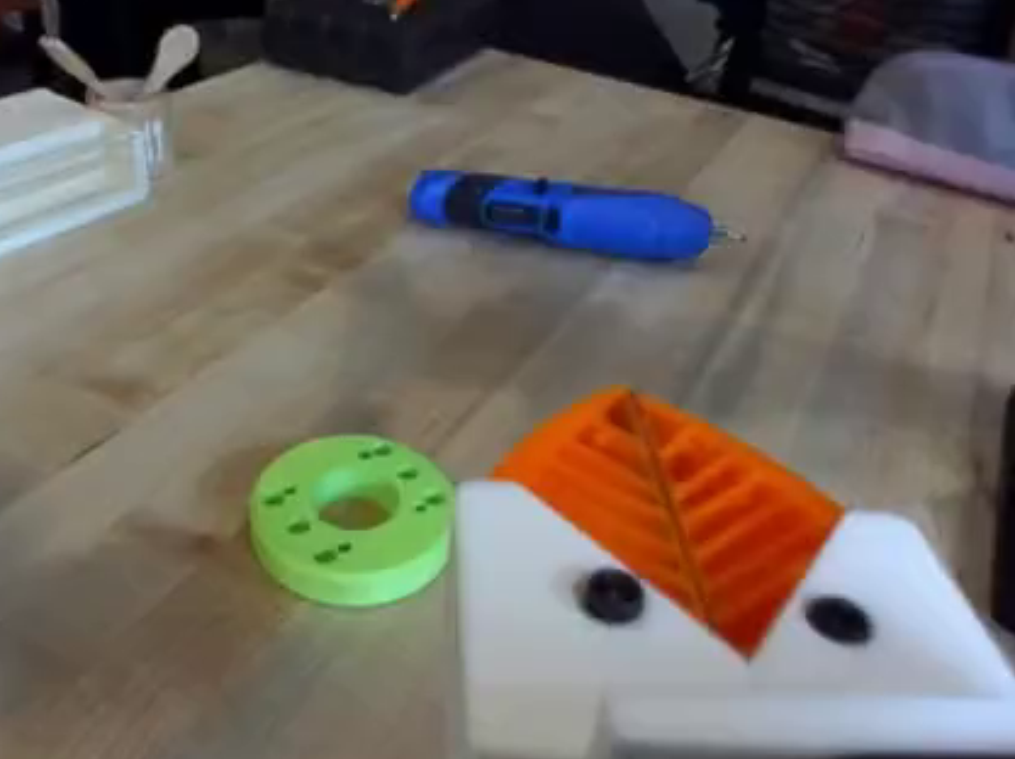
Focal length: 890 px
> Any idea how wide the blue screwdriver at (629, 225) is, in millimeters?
42 millimeters.
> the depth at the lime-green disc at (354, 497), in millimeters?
405 millimeters.
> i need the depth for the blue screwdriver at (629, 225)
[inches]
23.7 inches.
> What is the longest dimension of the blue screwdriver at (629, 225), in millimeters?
252 millimeters.
